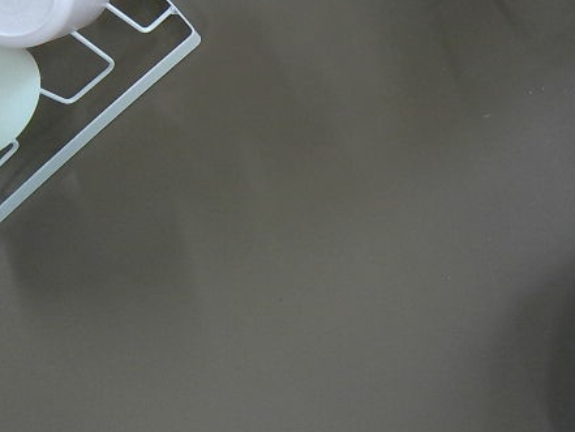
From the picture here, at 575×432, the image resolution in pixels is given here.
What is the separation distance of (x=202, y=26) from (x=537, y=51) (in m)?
0.23

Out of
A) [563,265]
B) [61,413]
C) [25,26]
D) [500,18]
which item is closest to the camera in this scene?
[25,26]

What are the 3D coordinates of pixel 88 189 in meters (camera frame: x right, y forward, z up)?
(-0.138, 0.432, 0.018)

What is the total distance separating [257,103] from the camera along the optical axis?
16.34 inches

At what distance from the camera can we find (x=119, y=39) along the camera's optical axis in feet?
1.44

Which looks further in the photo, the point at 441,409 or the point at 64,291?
the point at 64,291

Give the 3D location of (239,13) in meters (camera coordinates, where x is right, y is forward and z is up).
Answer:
(-0.034, 0.426, 0.143)

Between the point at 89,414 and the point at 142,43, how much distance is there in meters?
0.25

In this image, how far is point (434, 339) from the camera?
0.38 meters

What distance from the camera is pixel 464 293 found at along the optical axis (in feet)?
1.23

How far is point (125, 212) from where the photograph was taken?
0.42 m

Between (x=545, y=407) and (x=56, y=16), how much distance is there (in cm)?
34.5

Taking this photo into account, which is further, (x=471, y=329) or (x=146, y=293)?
(x=146, y=293)

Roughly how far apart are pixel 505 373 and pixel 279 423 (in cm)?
14.3

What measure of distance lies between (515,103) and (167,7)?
25.2 cm

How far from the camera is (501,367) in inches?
14.39

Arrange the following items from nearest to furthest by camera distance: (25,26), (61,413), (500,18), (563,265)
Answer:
(25,26)
(563,265)
(500,18)
(61,413)

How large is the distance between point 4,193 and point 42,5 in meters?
0.19

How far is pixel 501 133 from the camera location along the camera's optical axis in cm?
38.1

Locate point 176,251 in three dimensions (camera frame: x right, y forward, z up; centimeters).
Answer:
(-7.4, 41.4, -2.3)

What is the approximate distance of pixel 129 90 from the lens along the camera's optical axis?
1.415 feet

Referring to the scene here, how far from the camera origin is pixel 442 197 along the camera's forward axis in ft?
1.26
